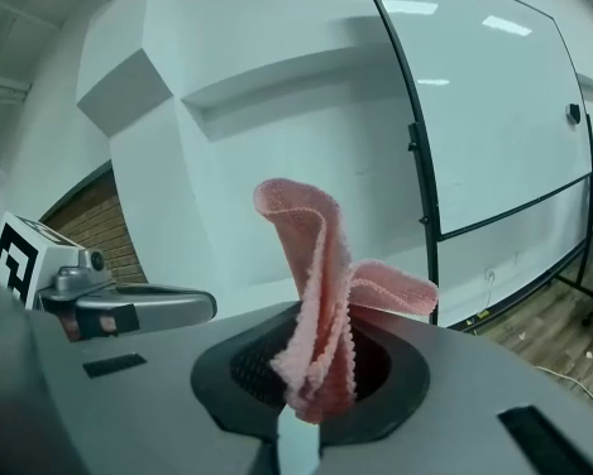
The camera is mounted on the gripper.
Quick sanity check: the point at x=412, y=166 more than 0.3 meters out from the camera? yes
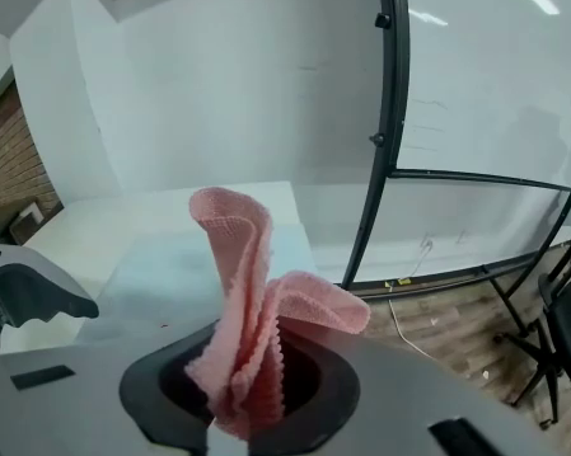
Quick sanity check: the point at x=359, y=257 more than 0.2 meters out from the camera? yes
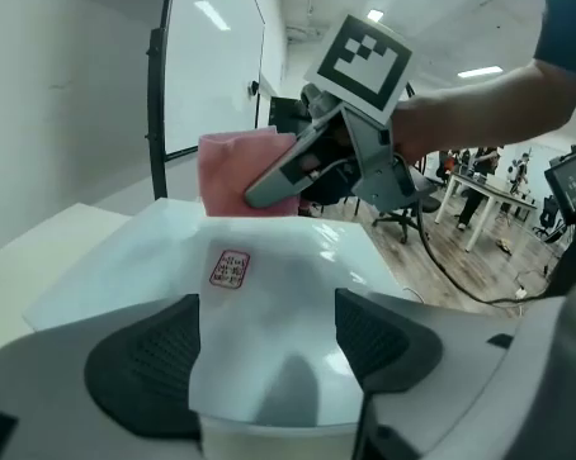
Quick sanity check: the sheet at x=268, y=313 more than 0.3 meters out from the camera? no
